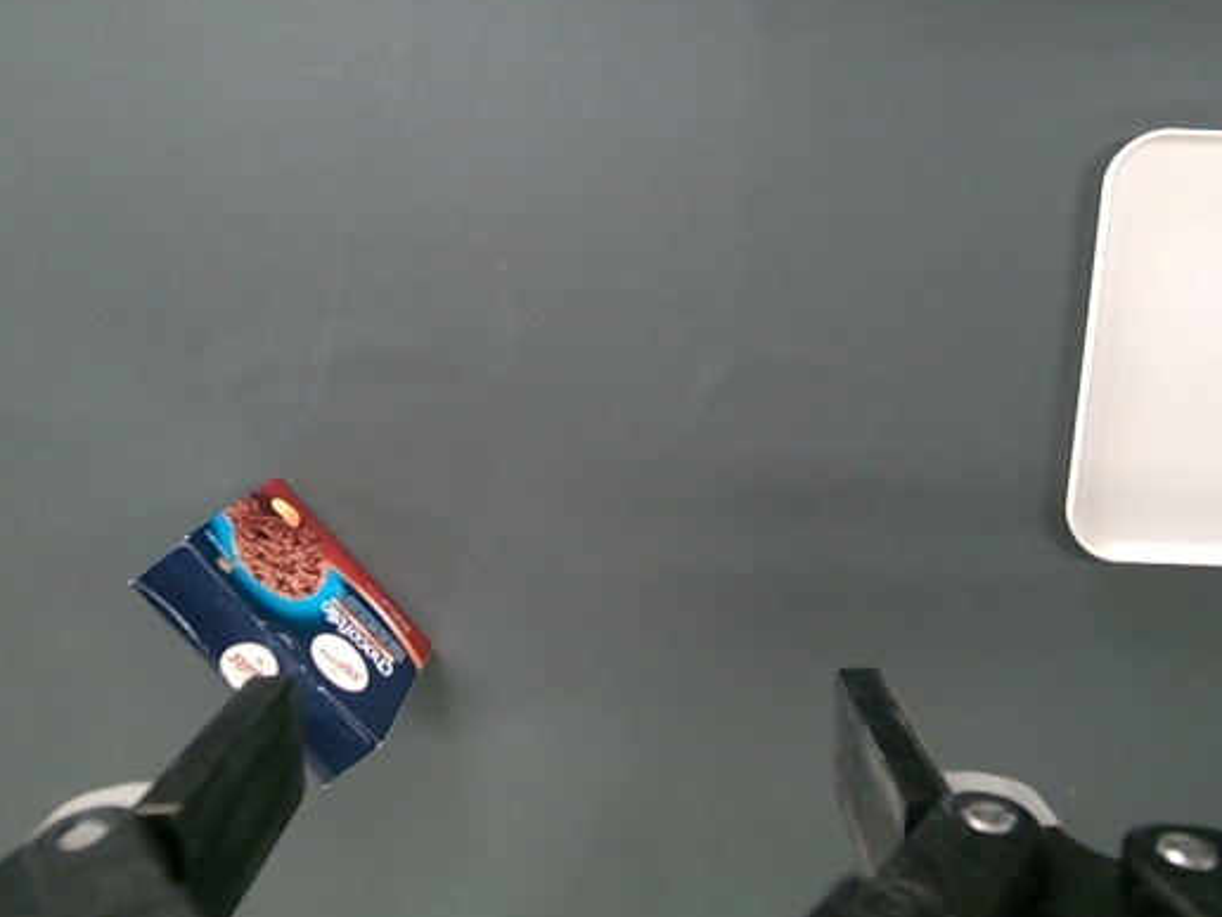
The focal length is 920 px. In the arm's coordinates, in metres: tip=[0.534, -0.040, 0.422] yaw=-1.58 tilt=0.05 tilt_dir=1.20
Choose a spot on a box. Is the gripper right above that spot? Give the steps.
Box: at (283, 617)
Spot straight below the gripper: (633, 362)
Error right in the image ≈ -0.195 m
Error up in the image ≈ -0.131 m
Image right, in the arm's axes = (cos(yaw), sin(yaw)) = (cos(-1.58), sin(-1.58)) = (-0.009, -1.000)
Image up, in the arm's axes = (-sin(yaw), cos(yaw)) = (1.000, -0.009)
Move = error right * image right + error up * image up = -0.195 * (-0.009, -1.000) + (-0.131) * (1.000, -0.009) = (-0.129, 0.196) m
New position = tip + move = (0.534, -0.040) + (-0.129, 0.196) = (0.405, 0.156) m
Distance to move = sqrt((-0.129)^2 + 0.196^2) = 0.235 m
Lined up (within 0.02 m)? 0.235 >= 0.02, so no
